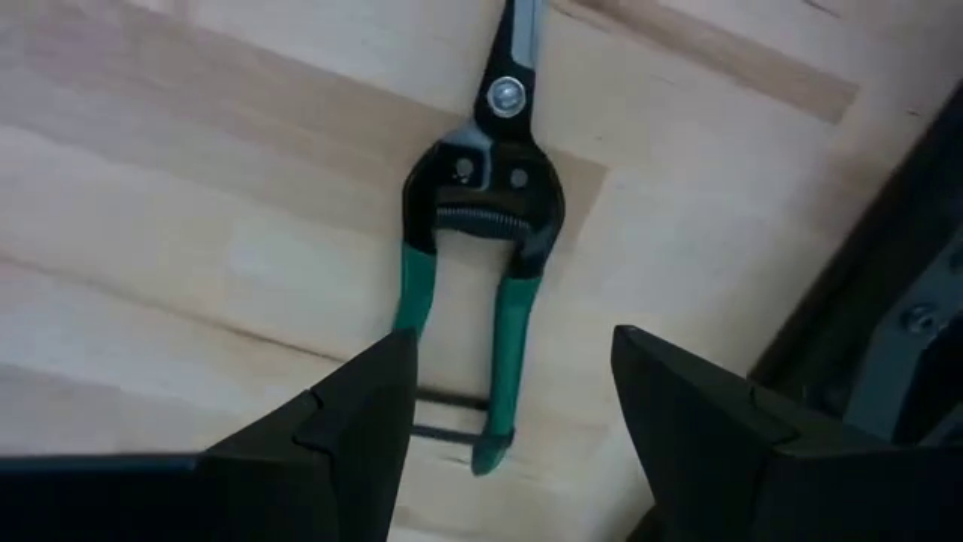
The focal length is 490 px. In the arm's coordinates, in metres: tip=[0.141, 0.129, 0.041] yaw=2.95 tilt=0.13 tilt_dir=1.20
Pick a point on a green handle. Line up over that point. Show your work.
Green handle: at (516, 291)
Going straight down, the gripper lands at: (517, 258)
Offset right in the picture ≈ 0.000 m
Offset up in the picture ≈ -0.011 m
Picture right, in the arm's axes = (cos(yaw), sin(yaw)) = (cos(2.95), sin(2.95)) = (-0.982, 0.190)
Picture up, in the arm's axes = (-sin(yaw), cos(yaw)) = (-0.190, -0.982)
Move = offset right × picture right + offset up × picture up = 0.000 × (-0.982, 0.190) + (-0.011) × (-0.190, -0.982) = (0.002, 0.011) m
Target = tip + move = (0.141, 0.129) + (0.002, 0.011) = (0.143, 0.140) m
Length of the move = √(0.002² + 0.011²) = 0.011 m
Lined up before the move (within 0.02 m)? 0.011 < 0.02, so yes
